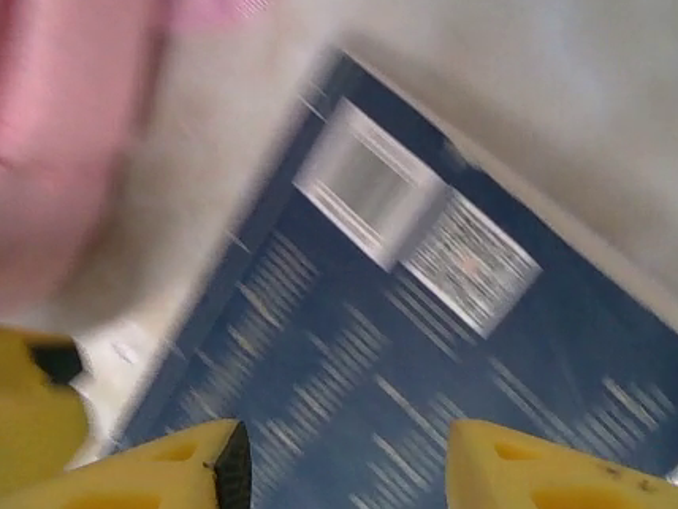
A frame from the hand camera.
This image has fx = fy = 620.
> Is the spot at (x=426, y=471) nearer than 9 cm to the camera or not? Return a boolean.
False
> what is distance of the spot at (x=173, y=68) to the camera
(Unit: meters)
~0.208 m.
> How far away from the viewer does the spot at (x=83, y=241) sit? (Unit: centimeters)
~23.4 cm.
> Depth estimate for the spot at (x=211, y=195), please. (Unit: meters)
~0.208 m.
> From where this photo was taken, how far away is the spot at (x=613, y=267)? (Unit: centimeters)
~14.6 cm.
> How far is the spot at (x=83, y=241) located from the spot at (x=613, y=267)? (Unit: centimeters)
~18.4 cm.
